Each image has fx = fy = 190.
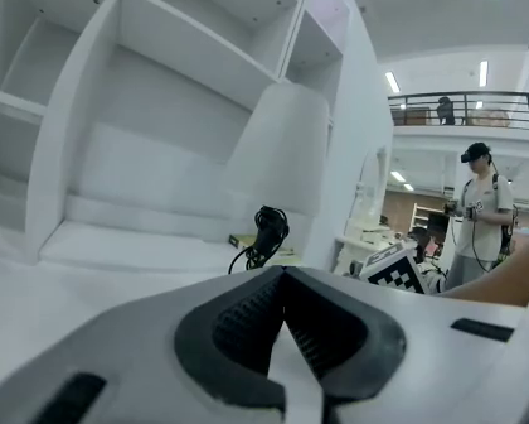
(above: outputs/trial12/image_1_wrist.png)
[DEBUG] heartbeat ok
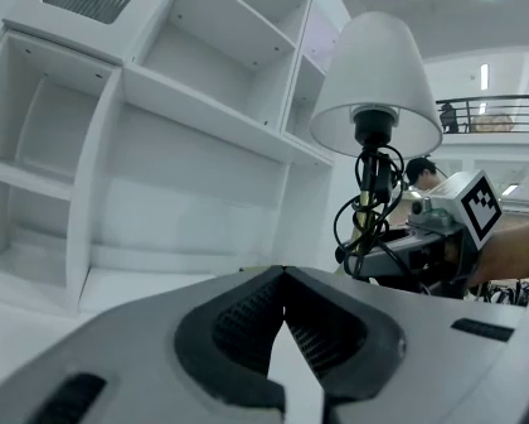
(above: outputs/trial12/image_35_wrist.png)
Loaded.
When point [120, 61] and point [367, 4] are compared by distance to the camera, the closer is point [120, 61].
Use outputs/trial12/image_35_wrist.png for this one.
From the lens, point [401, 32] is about 129 millimetres away.
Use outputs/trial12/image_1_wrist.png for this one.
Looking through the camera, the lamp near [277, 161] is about 209 millimetres away.
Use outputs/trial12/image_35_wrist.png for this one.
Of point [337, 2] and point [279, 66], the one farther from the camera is point [337, 2].
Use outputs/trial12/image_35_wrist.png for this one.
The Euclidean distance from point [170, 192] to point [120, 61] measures 404 millimetres.
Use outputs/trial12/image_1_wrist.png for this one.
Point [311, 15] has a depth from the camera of 399 millimetres.
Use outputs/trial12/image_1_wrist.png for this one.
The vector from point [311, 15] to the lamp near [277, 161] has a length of 608 millimetres.
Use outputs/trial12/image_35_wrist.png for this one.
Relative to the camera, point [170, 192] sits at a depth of 584 millimetres.
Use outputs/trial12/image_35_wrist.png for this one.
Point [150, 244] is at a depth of 576 millimetres.
